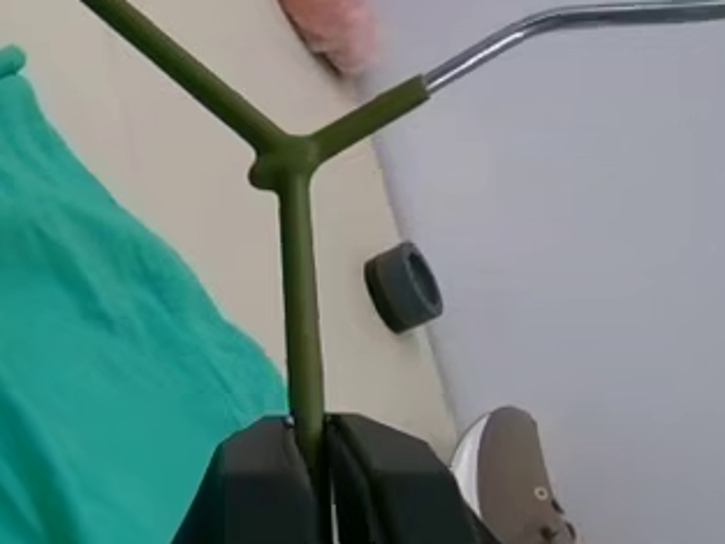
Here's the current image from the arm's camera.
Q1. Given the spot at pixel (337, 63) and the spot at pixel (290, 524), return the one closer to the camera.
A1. the spot at pixel (290, 524)

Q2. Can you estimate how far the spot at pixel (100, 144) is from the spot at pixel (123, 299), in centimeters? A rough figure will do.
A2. about 9 cm

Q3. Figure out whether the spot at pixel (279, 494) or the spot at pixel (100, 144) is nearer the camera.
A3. the spot at pixel (279, 494)

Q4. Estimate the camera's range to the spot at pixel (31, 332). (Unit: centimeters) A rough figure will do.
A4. about 33 cm

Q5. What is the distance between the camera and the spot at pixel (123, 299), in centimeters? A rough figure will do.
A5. about 40 cm

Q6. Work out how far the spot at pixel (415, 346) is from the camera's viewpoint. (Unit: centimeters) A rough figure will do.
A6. about 74 cm

